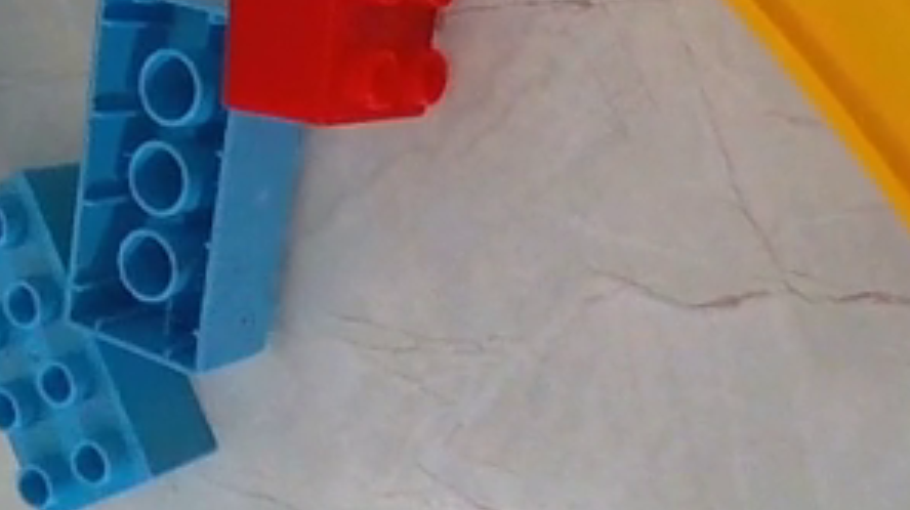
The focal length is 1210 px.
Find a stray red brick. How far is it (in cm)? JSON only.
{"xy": [339, 16], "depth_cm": 18.2}
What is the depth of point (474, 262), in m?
0.21
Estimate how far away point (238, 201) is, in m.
0.21
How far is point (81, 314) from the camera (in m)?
0.22
